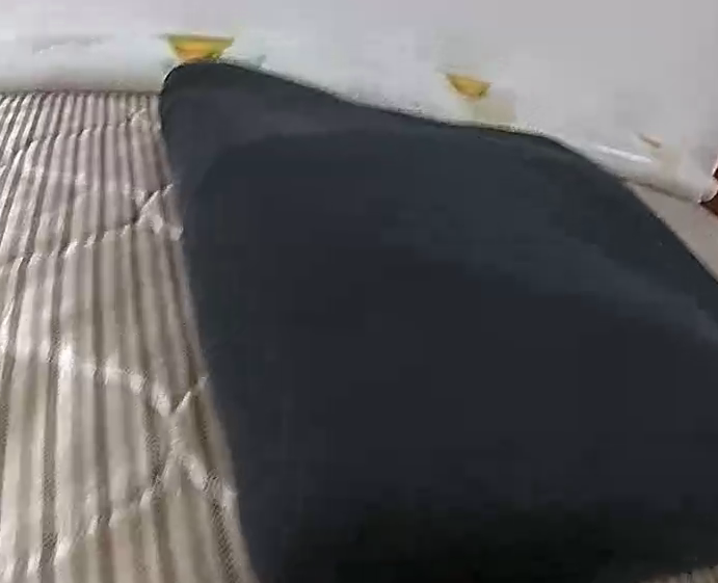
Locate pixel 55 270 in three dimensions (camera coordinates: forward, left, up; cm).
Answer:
(24.4, 12.2, 1.4)

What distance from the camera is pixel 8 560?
132 millimetres

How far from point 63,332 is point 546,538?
0.573 feet

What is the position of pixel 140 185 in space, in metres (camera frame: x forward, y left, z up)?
(0.326, 0.112, 0.061)

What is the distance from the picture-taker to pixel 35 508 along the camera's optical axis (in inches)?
5.82

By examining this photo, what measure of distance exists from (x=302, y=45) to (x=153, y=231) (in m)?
0.316

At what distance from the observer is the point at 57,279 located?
23.8 cm

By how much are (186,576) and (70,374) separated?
86mm

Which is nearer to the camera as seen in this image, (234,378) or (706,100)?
(234,378)

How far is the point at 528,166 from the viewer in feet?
0.996

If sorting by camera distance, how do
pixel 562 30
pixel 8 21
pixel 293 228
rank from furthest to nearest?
pixel 562 30 > pixel 8 21 > pixel 293 228

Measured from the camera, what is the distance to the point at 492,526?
117 mm

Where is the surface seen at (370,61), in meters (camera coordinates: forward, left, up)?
(0.550, -0.014, 0.208)

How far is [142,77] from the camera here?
45.1 centimetres

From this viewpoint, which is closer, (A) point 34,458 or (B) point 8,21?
(A) point 34,458

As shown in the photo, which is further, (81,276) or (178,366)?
(81,276)

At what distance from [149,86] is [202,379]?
1.085 ft

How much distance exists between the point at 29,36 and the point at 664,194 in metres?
0.643

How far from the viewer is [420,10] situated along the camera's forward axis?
564 millimetres

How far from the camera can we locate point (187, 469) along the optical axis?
0.174 metres

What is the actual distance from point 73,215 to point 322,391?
0.201 metres

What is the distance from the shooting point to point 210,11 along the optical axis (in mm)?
504

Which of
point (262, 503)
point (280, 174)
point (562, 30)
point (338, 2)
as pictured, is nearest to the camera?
point (262, 503)
